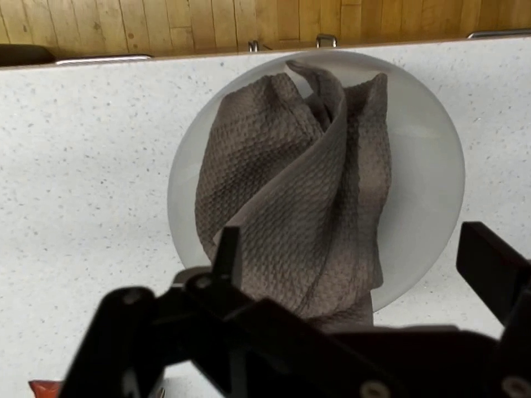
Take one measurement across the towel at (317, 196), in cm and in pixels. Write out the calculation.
Actual size ≈ 12.0 cm
Endpoints: (197, 187), (384, 202)
Apparent size = √((384 - 197)² + (202 - 187)²) = 188 px
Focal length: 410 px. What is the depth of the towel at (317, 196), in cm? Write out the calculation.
Depth = focal length × actual size / apparent size = 410 × 12.0 / 188 = 26.2 cm
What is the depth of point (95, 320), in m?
0.10
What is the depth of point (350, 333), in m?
0.10
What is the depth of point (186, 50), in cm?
104.6
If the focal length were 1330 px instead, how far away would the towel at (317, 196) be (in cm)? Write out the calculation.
Depth = focal length × actual size / apparent size = 1330 × 12.0 / 188 = 84.9 cm
